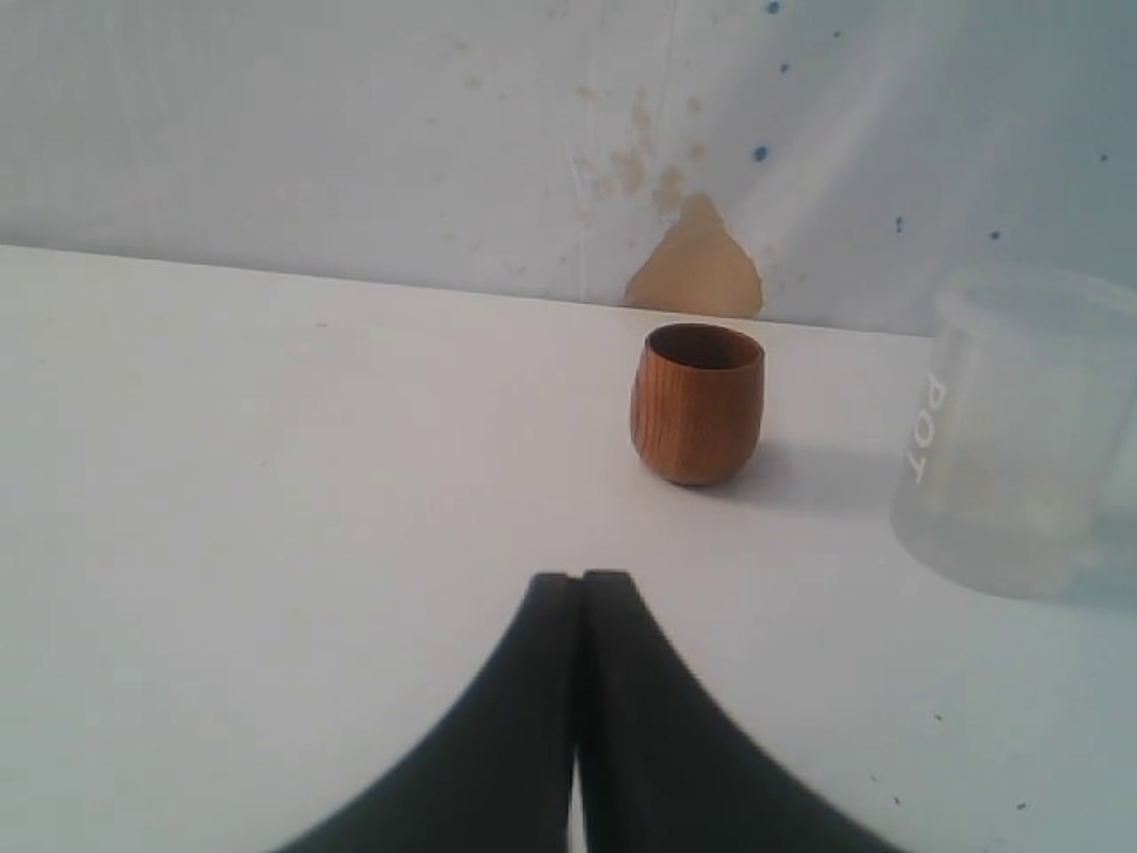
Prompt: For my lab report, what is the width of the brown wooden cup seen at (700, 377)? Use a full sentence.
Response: The brown wooden cup seen at (700, 377) is roughly 7.3 cm across.

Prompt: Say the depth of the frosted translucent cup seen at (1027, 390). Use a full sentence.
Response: The z-distance from the camera to the frosted translucent cup seen at (1027, 390) is 38.3 cm.

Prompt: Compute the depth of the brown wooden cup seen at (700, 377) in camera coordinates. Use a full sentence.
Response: The camera sees the brown wooden cup seen at (700, 377) at a depth of 46.0 cm.

